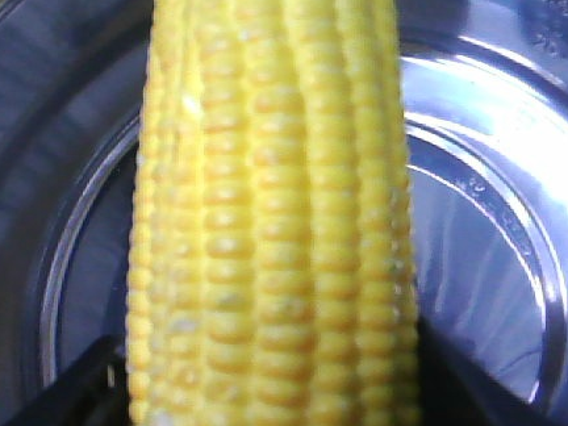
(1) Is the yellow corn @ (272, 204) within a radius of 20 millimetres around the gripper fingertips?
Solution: no
